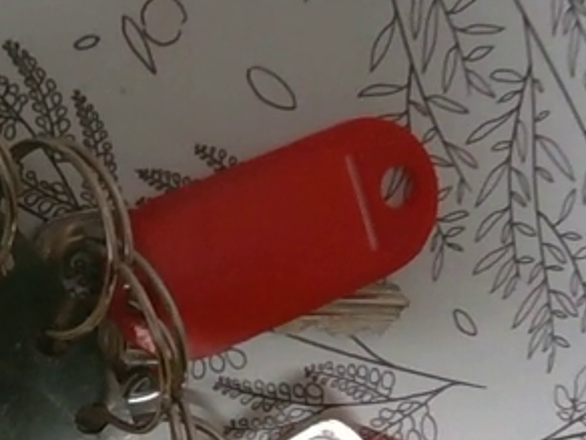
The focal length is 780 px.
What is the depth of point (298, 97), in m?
0.104
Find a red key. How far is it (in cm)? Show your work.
Pixel: (269, 240)
Edges: (262, 156), (326, 303)
Span in pixels = sqrt((326 - 262)^2 + (303 - 156)^2) = 160 px
True span ≈ 2.2 cm
Distance = focal length * true span / span in pixels = 780 * 2.2 / 160 = 10.7 cm
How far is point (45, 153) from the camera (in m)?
0.095
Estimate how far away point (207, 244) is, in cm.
9.9
